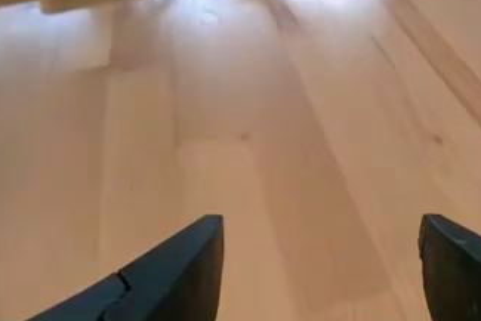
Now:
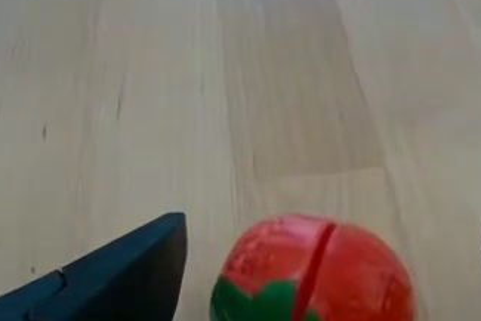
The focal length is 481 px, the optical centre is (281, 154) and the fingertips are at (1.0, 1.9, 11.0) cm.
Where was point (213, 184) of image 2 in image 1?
[282, 317]
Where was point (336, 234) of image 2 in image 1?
out of view
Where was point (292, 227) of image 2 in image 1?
out of view
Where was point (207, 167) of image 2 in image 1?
[277, 307]
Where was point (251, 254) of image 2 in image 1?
out of view
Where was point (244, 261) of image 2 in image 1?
out of view
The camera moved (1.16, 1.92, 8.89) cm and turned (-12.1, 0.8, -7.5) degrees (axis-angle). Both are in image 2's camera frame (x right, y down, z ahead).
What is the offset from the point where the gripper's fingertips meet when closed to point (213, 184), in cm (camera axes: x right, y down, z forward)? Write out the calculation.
Same point in image 1: (282, 317)
Lens distortion: small
Corrected for the turn = (282, 317) rotated by (12.1, -0.8, 7.5) degrees = (262, 209)
Parallax in x = 262 - 213 = 49 px
Pixels from centre = 262 - 281 = -19 px
Depth = (focal length * move right - pixels from centre * move ahead) / parallax = (481 * 1.16 - (-19) * 8.89) / 49 = (557.96 - (-168.91)) / 49 = 726.87 / 49 = 14.8 cm
Right of the camera = (x - centre x) * depth / focal length = (213 - 281) * 14.8 / 481 = -2.1 cm
Down from the camera = (y - centre y) * depth / focal length = (184 - 154) * 14.8 / 481 = 0.9 cm
From the fingertips = (right, down, depth) - fingertips = (-2.1, 0.9, 14.8) - (1.0, 1.9, 11.0) = (-3.1, -1.0, 3.8) cm
Between the fingers? no
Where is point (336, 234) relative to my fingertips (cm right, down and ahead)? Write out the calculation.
Same point in image 1: out of view, so can't triangulate
Depth by eye ≈ 10.2 cm
Right of the camera = (x - centre x) * depth / focal length = (336 - 281) * 10.2 / 481 = 1.2 cm
Down from the camera = (y - centre y) * depth / focal length = (234 - 154) * 10.2 / 481 = 1.7 cm
From the fingertips = (right, down, depth) - fingertips = (1.2, 1.7, 10.2) - (1.0, 1.9, 11.0) = (0.2, -0.2, -0.8) cm
Between the fingers? yes
